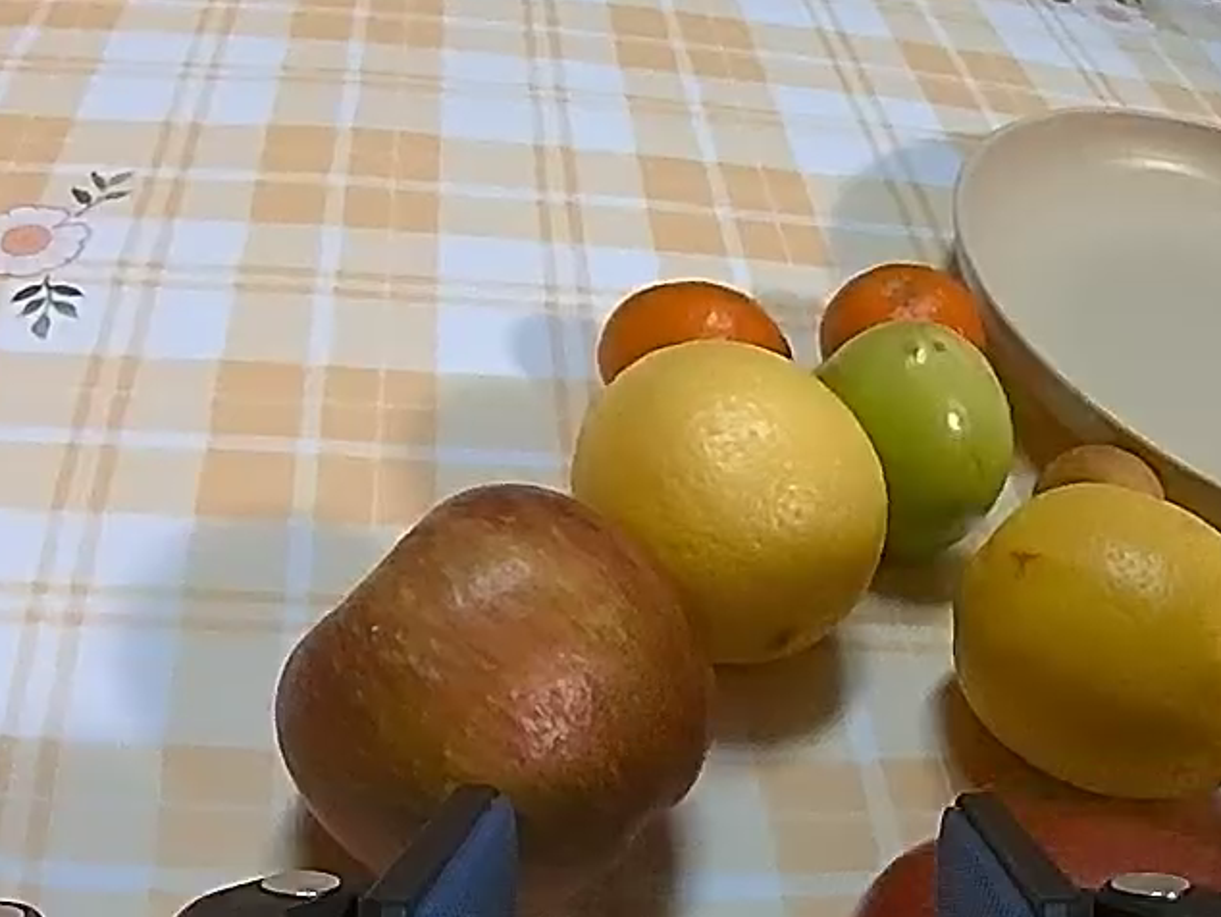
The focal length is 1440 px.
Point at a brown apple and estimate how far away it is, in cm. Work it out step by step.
Pixel: (519, 652)
Opposite edges: (353, 855), (650, 558)
Size in the image = √((650 - 353)² + (855 - 558)²) = 420 px
Real size ≈ 6.1 cm
Depth = focal length × real size / size in the image = 1440 × 6.1 / 420 = 20.9 cm
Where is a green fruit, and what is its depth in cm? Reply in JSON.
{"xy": [925, 399], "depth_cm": 27.8}
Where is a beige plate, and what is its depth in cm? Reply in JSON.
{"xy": [1204, 295], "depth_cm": 39.7}
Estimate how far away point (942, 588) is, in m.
0.30
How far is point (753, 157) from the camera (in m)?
0.41
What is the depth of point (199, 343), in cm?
30.5
